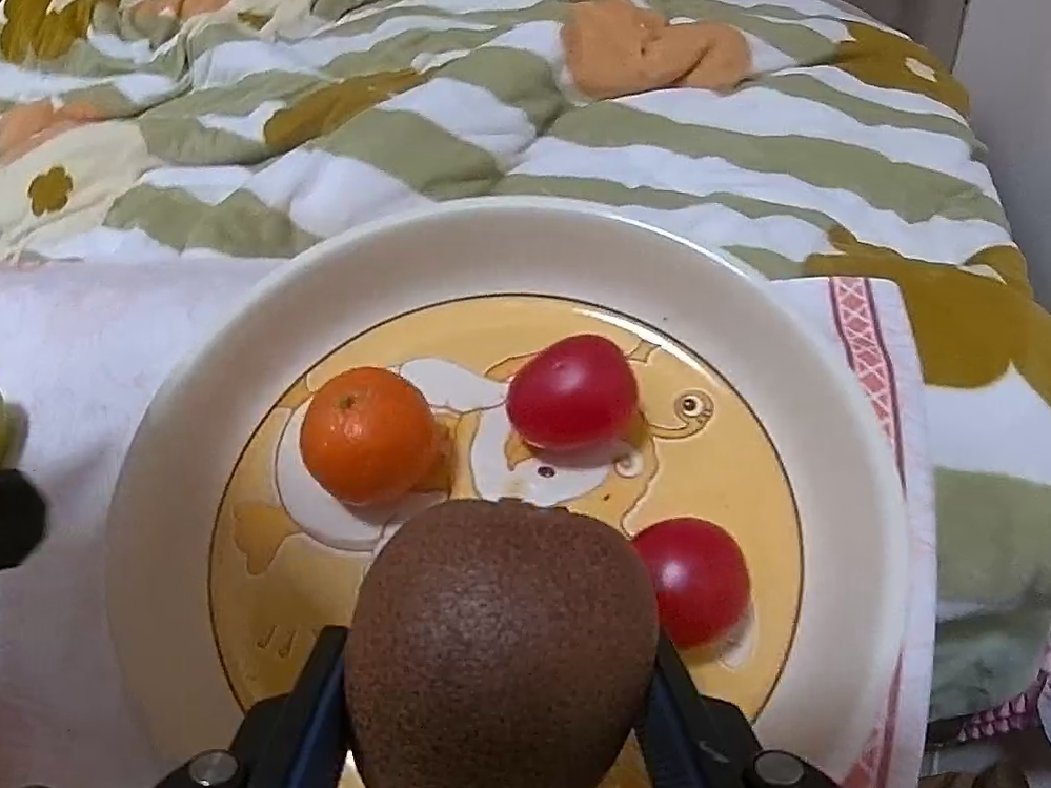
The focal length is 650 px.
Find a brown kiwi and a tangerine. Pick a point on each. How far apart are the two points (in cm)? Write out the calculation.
Brown kiwi: at (501, 645), depth ~ 9.0 cm
Tangerine: at (367, 431), depth ~ 15.5 cm
Offset across the image ~ 4.7 cm
Depth offset = 15.5 - 9.0 = 6.5 cm
Straight-line distance = sqrt(offset across the image**2 + depth offset**2) = sqrt(4.7**2 + 6.5**2) = 8.0 cm
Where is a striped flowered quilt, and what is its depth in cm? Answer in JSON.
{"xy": [256, 113], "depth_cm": 59.9}
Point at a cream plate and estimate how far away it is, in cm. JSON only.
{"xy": [221, 530], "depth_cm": 17.5}
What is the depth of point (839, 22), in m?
0.61
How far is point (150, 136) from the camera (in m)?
0.59
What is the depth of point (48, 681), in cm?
16.7
